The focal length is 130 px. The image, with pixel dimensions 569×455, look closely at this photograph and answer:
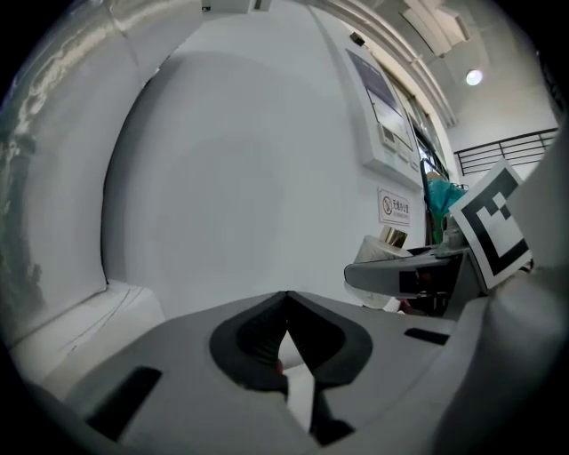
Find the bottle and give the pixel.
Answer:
[385, 251]

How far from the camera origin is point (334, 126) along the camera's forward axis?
0.322m

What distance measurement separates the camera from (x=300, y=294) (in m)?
0.099

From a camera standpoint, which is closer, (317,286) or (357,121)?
(317,286)

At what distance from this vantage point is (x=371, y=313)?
6.6cm

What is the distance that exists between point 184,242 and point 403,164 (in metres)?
0.701

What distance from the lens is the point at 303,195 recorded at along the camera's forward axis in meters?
0.280

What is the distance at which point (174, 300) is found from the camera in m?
0.183

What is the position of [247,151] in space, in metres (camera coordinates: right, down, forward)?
(-0.073, -0.148, 0.238)

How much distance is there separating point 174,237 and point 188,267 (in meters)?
0.056

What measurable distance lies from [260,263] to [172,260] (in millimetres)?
158

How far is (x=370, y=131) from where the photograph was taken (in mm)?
327

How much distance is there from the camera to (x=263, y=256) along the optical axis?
9.72 inches

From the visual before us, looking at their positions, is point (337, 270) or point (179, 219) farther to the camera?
point (337, 270)

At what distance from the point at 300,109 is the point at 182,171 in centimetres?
31.8

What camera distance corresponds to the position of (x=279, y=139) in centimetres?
26.3

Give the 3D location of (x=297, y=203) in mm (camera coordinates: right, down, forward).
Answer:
(26, -50, 274)
